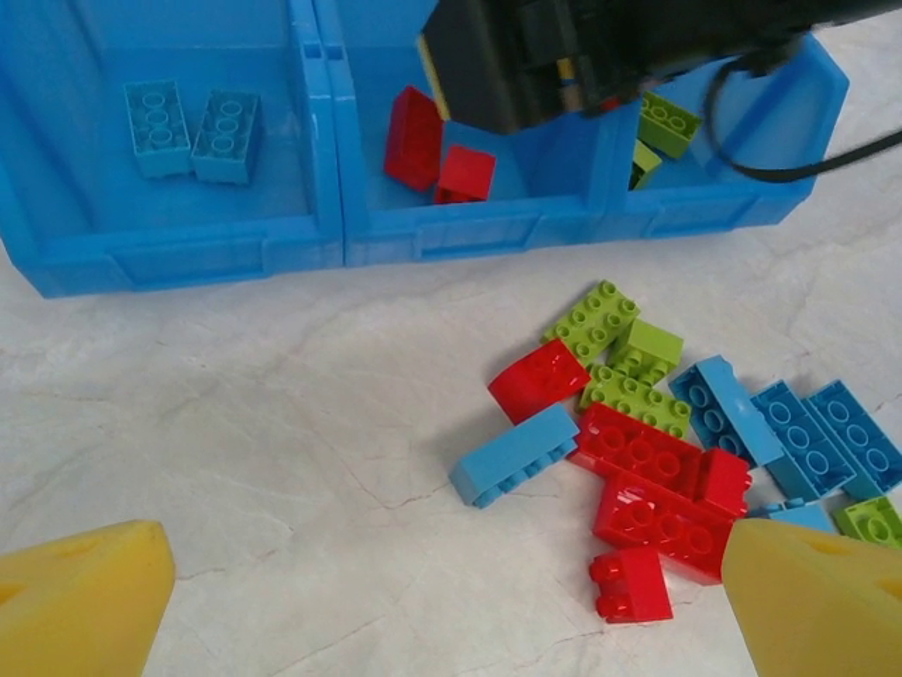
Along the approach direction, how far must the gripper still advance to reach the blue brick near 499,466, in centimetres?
Around 14.6 cm forward.
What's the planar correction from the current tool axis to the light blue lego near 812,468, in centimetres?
It's 20.4 cm right and 12.5 cm down.
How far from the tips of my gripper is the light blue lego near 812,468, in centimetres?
29.6 cm in a straight line.
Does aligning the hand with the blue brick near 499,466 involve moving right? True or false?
true
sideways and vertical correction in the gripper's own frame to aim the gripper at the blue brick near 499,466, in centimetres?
The gripper should go 2.7 cm right and 10.0 cm down.
